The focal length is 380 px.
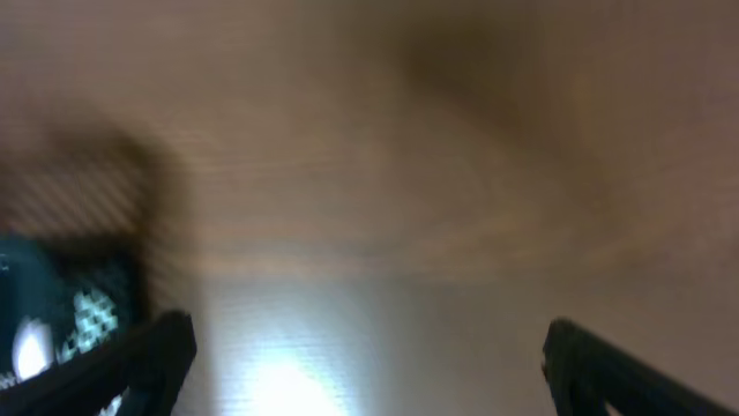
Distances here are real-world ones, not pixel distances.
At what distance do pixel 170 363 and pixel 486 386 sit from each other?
227 mm

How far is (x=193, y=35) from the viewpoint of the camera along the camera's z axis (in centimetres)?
26.0

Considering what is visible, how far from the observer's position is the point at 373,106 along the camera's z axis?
25.6 centimetres

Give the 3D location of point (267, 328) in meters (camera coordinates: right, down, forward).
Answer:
(-0.069, 0.085, 0.260)

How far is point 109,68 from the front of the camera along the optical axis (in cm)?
26.2

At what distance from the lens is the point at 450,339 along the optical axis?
25.5 cm

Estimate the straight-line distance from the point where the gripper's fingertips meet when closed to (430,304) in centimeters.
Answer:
16.9

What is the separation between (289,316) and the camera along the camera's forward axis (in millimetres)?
259

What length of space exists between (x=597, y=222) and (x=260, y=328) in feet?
0.791

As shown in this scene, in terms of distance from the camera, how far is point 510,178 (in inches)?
9.94

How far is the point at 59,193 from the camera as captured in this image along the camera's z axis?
0.869 feet

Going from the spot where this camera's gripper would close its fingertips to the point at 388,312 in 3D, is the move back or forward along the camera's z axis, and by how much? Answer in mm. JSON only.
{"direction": "forward", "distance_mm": 162}

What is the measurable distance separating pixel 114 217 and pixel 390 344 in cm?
21.3

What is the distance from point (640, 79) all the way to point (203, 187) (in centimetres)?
30.6

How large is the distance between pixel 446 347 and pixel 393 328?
0.038 metres

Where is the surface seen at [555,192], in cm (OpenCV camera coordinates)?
(12.8, -0.9, 25.1)

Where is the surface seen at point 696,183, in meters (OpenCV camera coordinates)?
(0.221, -0.016, 0.248)

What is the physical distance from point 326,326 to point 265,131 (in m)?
0.141

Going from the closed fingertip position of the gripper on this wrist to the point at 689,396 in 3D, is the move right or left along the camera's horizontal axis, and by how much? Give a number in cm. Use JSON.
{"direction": "right", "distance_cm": 5.2}

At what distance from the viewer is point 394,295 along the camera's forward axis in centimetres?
25.6

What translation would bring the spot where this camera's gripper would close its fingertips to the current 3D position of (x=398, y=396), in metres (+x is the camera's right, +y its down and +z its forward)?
(0.023, 0.096, 0.161)

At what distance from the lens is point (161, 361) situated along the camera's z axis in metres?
0.082
